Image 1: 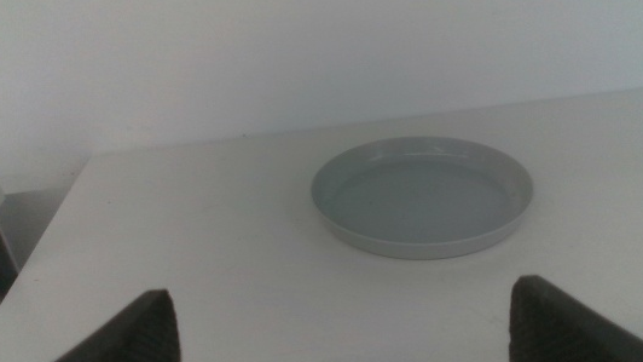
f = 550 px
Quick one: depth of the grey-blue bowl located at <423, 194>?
around 49.1 centimeters
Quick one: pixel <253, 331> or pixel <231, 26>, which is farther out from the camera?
pixel <231, 26>
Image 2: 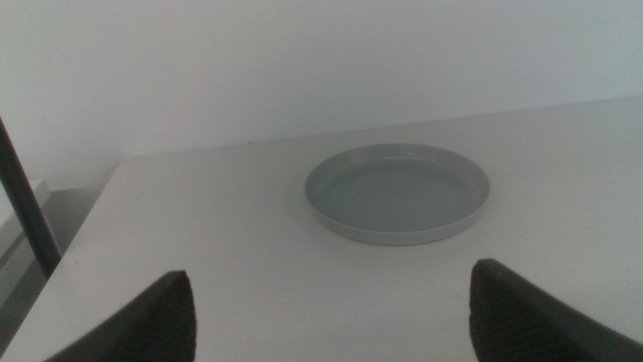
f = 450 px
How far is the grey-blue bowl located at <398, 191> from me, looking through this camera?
around 49.2 centimeters
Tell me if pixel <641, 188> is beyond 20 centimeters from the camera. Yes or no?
yes
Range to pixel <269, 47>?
around 59.1 centimeters
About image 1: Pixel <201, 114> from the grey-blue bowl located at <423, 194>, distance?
around 28.6 centimeters
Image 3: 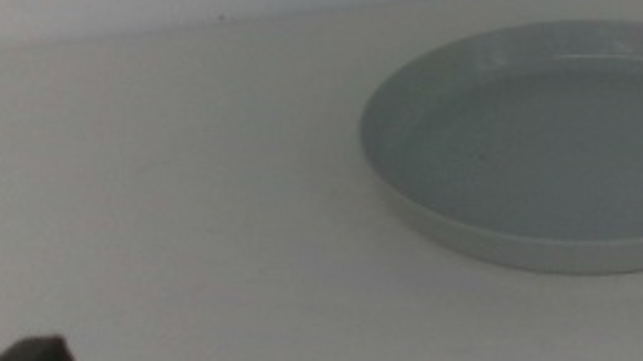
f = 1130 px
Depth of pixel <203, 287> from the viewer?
around 43.7 centimeters
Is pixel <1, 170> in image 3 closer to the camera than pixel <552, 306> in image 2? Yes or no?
no
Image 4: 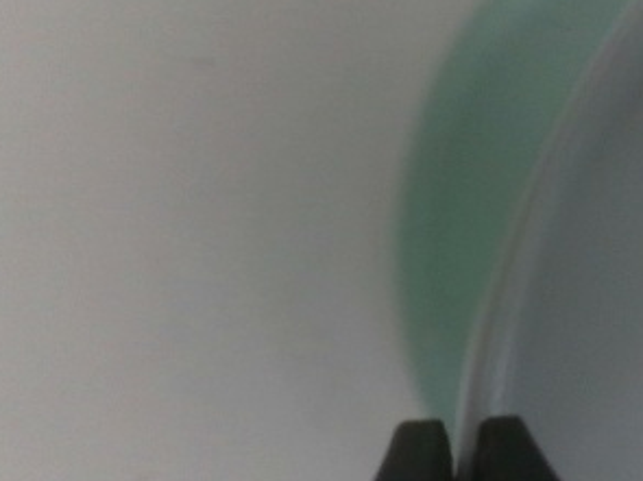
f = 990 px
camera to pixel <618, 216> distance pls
around 12.8 centimeters
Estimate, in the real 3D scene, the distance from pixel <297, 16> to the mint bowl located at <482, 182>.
around 6.1 centimeters
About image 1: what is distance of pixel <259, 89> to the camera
around 62.6 centimeters
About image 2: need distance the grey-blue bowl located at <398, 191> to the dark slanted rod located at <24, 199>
around 35.4 centimeters
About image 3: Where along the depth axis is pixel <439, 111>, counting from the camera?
around 52.1 centimeters
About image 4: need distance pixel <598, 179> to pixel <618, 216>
around 0.6 centimeters
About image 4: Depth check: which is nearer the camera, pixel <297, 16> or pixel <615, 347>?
pixel <615, 347>
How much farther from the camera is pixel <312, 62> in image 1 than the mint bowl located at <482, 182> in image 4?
37.1 centimeters
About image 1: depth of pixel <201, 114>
around 63.5 centimeters
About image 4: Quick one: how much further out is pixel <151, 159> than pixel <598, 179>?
around 10.9 centimeters
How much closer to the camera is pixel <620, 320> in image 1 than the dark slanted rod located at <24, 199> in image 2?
5.8 centimeters
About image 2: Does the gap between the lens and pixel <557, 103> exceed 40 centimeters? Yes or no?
yes
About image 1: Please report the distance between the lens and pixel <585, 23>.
around 62.1 centimeters
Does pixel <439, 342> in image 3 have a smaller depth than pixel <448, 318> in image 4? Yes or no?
no
